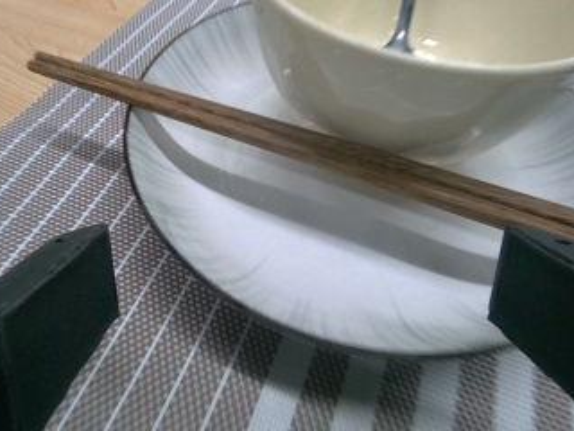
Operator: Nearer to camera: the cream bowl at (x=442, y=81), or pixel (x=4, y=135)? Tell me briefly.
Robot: The nearer one is the cream bowl at (x=442, y=81).
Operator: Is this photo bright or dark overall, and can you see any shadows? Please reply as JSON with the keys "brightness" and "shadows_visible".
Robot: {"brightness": "bright", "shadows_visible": true}
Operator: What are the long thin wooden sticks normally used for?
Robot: They are chopsticks, normally used for picking up and eating food.
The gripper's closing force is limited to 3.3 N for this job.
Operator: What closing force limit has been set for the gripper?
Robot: 3.3 N
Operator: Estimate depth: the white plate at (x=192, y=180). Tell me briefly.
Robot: Roughly 149 mm from the viewpoint.
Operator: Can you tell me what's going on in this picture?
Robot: A pair of wooden chopsticks lies across a white plate holding a cream bowl with a metal utensil in it, on a striped woven mat, with dark gripper fingers at both sides.
